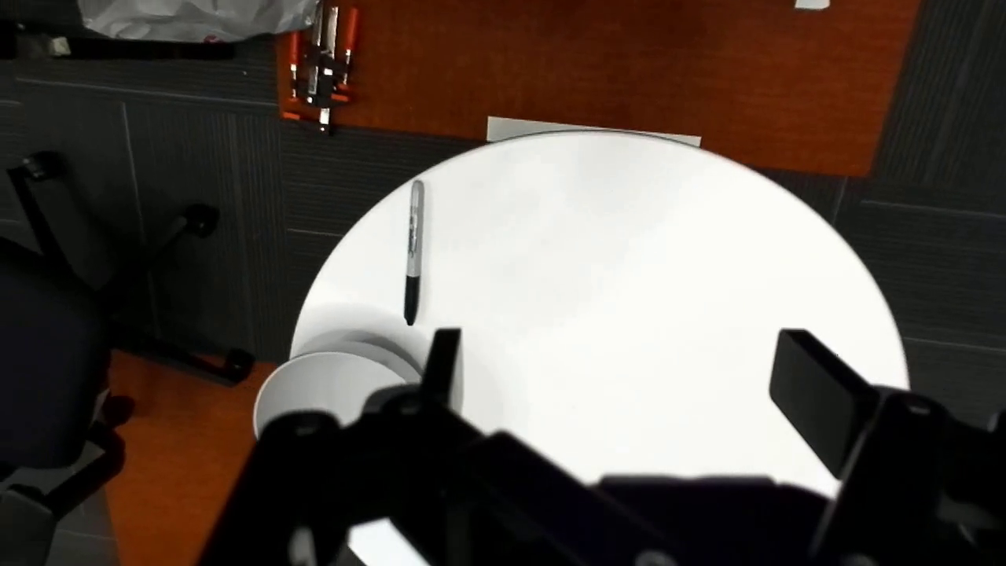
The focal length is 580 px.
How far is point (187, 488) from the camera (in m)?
1.615
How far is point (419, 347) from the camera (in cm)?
57.1
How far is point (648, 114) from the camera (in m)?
1.196
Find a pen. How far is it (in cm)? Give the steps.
Location: (413, 268)
Endpoints: (410, 325), (418, 180)
Size in the image = √((418 − 410)² + (325 − 180)²) = 145 px
Physical size ≈ 13.8 cm
Distance from the camera = focal length × physical size ÷ size in the image = 580 × 13.8 ÷ 145 = 55.2 cm
